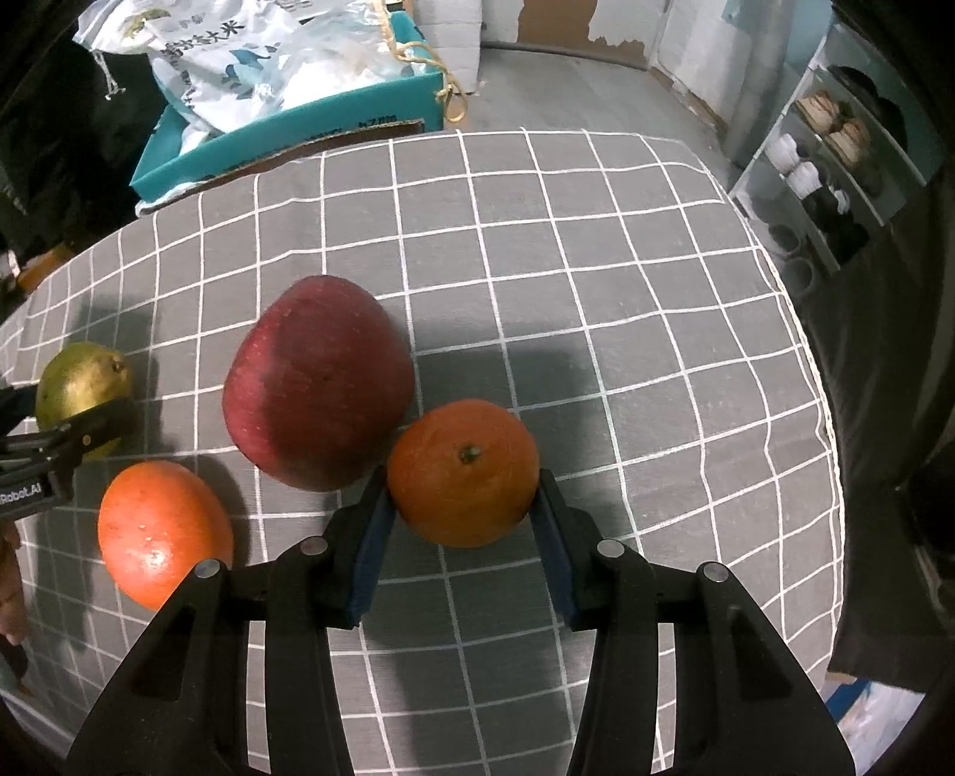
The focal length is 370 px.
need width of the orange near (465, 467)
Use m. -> roughly 0.043 meters
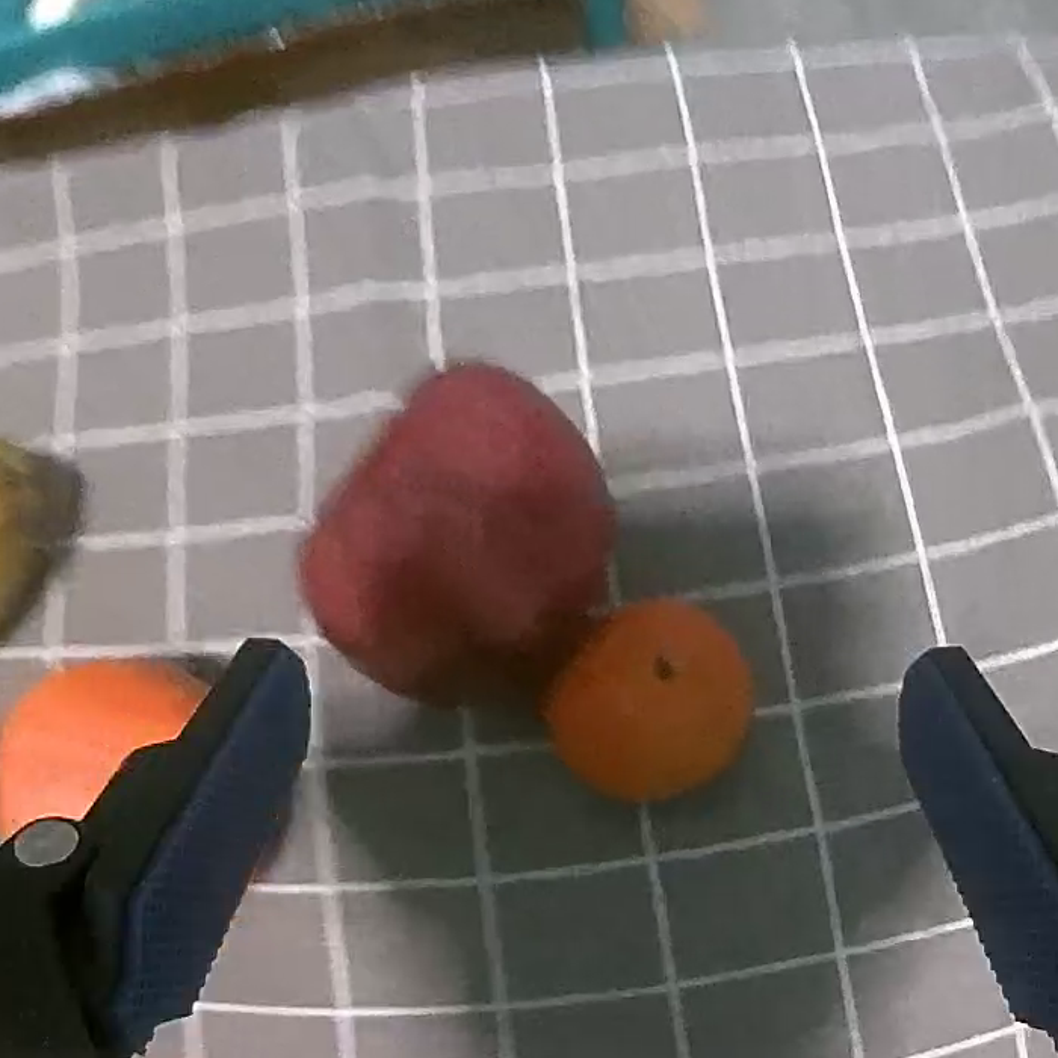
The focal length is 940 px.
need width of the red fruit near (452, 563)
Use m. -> roughly 0.059 meters
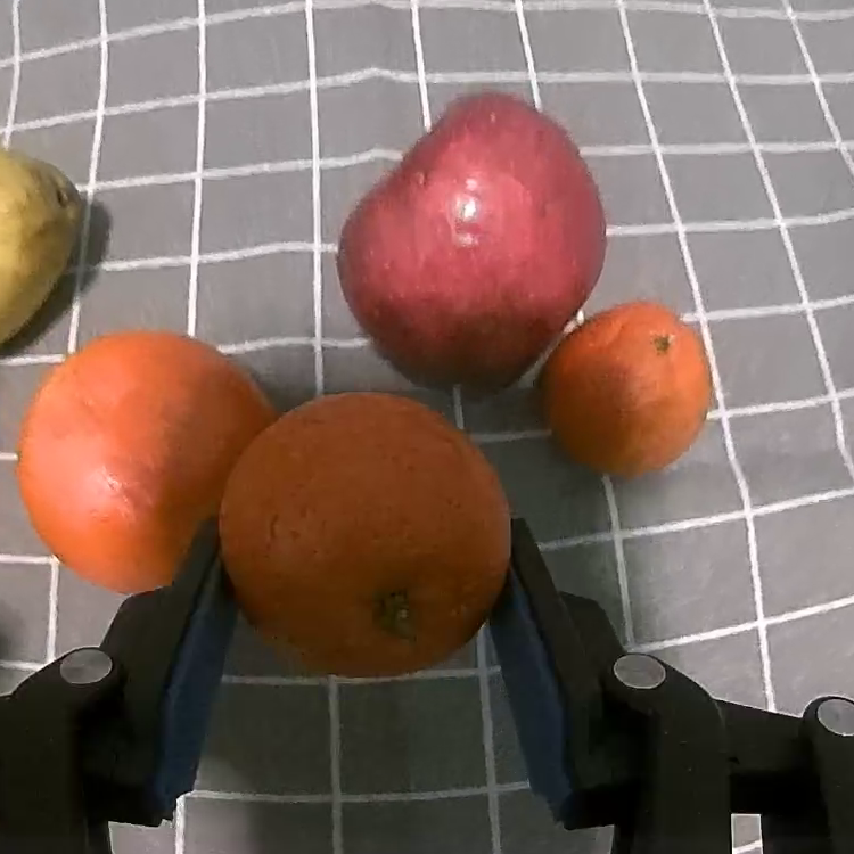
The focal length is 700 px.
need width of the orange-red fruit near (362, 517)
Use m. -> roughly 0.042 meters
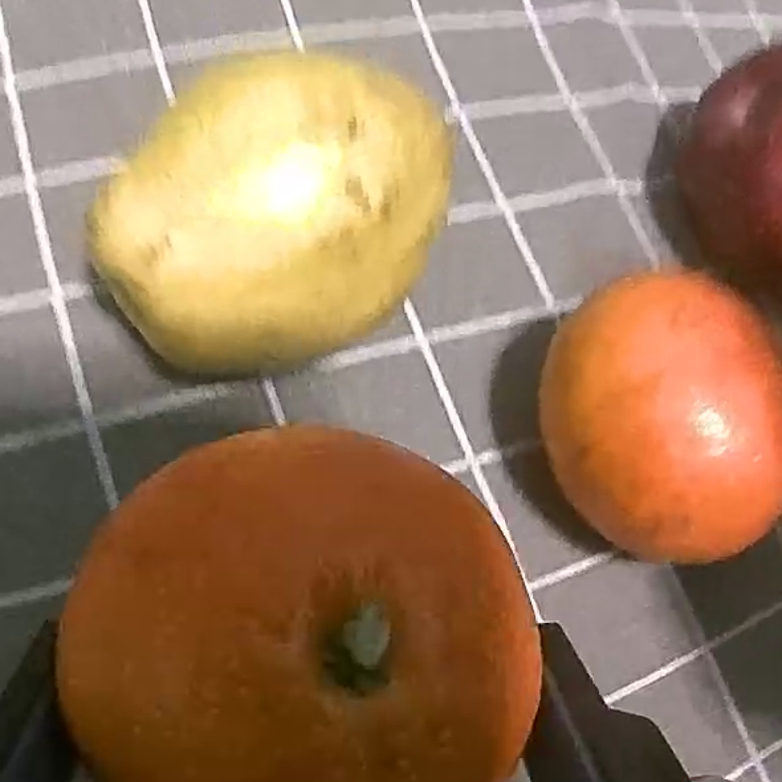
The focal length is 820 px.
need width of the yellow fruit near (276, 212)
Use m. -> roughly 0.058 meters
